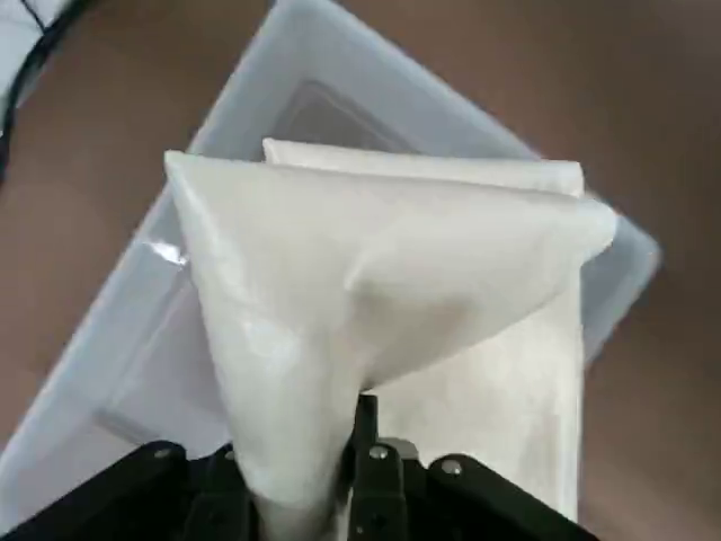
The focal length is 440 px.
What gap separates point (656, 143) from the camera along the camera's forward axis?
13.03 inches

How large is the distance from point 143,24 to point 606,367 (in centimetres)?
42.9

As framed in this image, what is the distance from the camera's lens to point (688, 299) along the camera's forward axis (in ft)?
1.153

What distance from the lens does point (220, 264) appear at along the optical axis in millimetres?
121

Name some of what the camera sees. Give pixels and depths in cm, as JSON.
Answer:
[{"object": "tablecloth", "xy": [383, 306], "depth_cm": 15.5}, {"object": "box", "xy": [372, 95], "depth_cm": 28.2}]

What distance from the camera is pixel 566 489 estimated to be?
0.212 metres

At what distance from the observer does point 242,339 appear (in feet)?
0.388

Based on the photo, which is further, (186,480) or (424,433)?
(424,433)

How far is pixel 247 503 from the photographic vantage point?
0.083 m

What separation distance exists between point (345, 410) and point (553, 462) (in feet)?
0.438

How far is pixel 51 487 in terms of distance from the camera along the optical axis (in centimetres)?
26.3

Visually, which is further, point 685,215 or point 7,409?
point 685,215

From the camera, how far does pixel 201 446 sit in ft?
1.103

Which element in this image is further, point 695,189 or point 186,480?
point 695,189

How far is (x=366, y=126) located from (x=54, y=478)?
30.5cm

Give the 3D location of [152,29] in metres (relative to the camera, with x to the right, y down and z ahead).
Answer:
(-0.142, -0.167, 0.293)

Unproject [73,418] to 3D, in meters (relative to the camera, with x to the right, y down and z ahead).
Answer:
(-0.194, 0.095, 0.291)

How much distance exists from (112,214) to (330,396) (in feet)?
0.841
